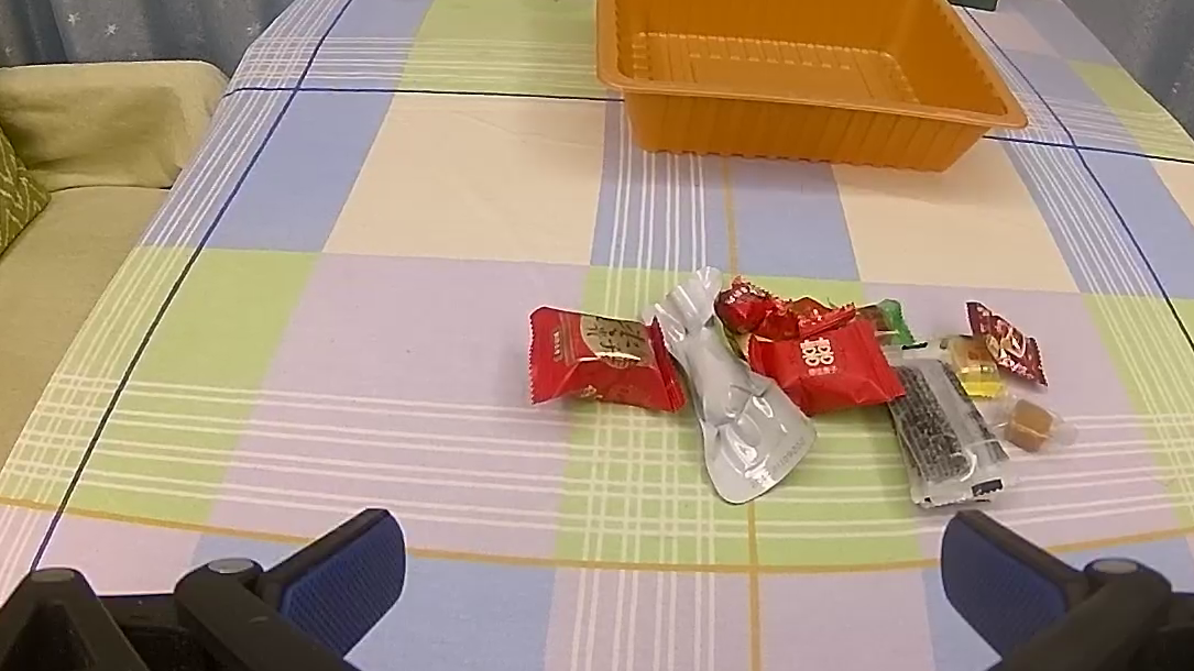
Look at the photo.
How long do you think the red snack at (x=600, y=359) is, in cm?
6.3 cm
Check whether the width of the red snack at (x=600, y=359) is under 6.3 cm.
yes
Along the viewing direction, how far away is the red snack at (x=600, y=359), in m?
0.342 m
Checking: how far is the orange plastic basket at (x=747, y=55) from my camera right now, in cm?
61.2 cm
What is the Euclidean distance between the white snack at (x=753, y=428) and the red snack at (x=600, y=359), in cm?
7.0 cm
